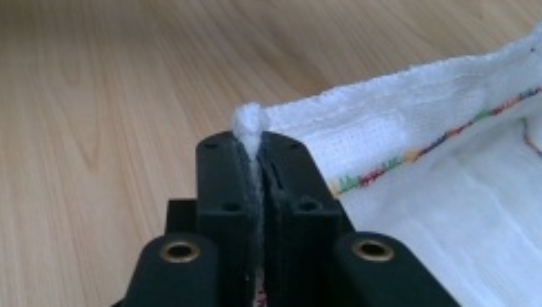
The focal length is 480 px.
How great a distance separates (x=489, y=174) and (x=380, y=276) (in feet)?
0.713

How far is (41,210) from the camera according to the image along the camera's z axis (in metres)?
0.181

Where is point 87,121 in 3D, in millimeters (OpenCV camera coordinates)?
(-84, -15, 212)

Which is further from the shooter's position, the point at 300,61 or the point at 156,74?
the point at 300,61

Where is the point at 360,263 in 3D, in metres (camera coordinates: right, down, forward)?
(0.012, 0.015, 0.070)

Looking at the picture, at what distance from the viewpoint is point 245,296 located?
0.258 feet

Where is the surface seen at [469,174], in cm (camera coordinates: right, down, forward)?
(9.9, 1.0, 25.8)

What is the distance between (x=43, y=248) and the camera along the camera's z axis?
0.173m

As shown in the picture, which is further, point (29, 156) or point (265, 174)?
point (29, 156)

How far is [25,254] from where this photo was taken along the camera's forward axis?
0.555 ft

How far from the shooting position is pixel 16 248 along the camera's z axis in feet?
0.557

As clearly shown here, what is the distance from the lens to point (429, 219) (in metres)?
0.235

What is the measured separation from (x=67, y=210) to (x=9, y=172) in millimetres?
30

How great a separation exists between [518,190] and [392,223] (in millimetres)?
81

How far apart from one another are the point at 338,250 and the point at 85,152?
0.159 meters

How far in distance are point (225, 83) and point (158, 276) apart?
195 millimetres

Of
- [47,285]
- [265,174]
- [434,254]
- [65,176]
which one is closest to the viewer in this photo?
[265,174]

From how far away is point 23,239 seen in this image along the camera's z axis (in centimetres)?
17.2

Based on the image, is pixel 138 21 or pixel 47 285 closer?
pixel 47 285

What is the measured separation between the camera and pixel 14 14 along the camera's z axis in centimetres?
23.8

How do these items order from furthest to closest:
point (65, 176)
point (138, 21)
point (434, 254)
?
point (138, 21) → point (434, 254) → point (65, 176)

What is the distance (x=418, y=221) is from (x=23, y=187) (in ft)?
0.571

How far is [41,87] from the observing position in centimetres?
21.6
